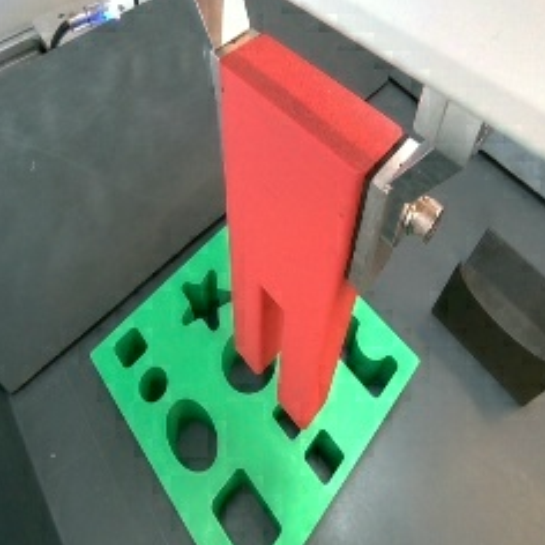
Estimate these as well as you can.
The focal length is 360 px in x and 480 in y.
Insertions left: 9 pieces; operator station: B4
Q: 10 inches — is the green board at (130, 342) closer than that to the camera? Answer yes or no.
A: no
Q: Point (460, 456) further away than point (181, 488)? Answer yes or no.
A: yes
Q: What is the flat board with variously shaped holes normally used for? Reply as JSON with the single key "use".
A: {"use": "matching and inserting shaped pieces into holes"}
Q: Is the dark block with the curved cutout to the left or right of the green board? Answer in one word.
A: Right
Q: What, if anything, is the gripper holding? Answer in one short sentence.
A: The gripper is holding a red block with a notch in its lower end.
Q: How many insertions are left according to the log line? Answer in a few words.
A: 9 pieces
